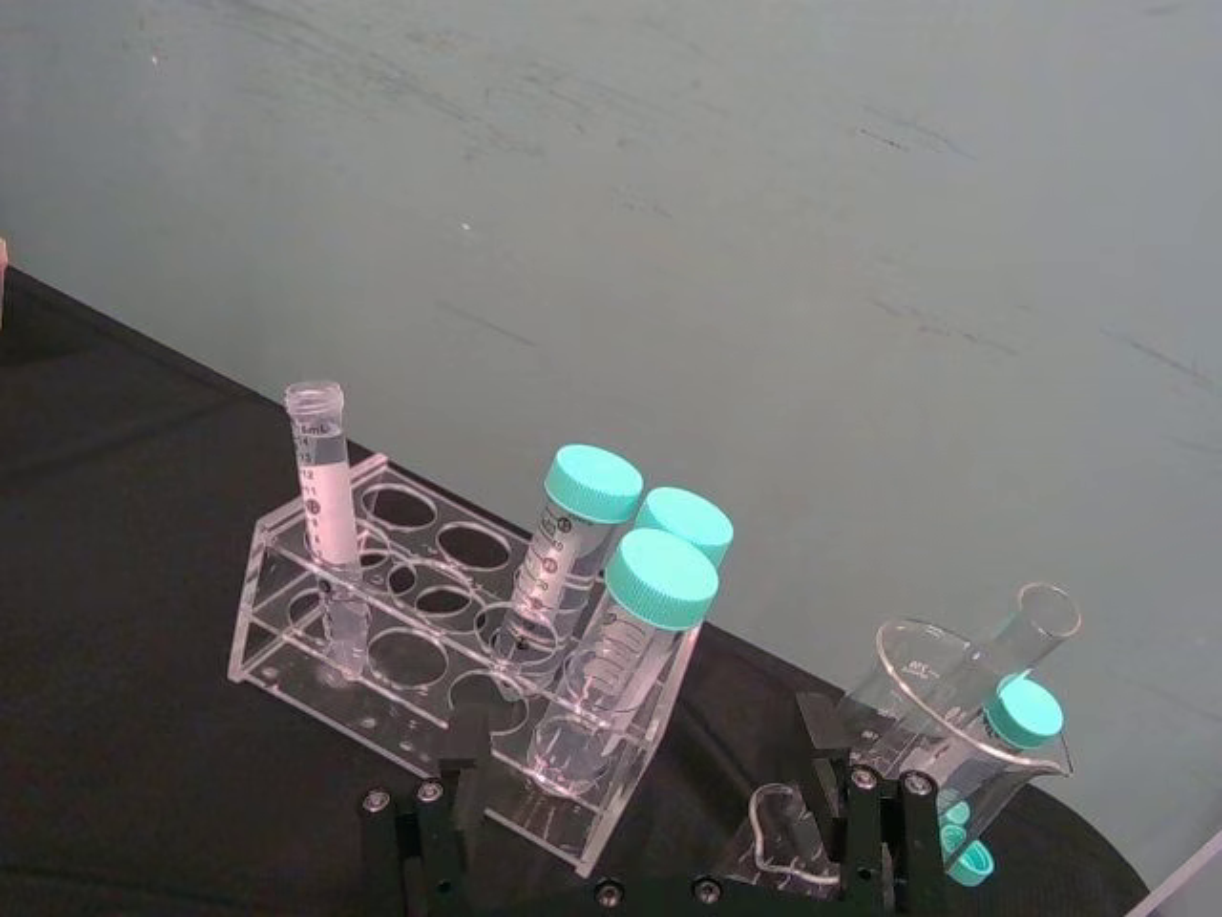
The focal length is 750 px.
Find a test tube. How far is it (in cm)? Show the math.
Position in the image: (312, 402)
Edges: (308, 533), (356, 527)
Size in pixels = √((356 − 308)² + (533 − 527)²) = 48 px
Actual size ≈ 1.6 cm
Distance = focal length × actual size ÷ size in pixels = 750 × 1.6 ÷ 48 = 25.0 cm
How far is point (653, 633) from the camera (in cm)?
23.1
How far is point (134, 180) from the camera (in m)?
0.853
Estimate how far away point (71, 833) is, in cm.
22.7
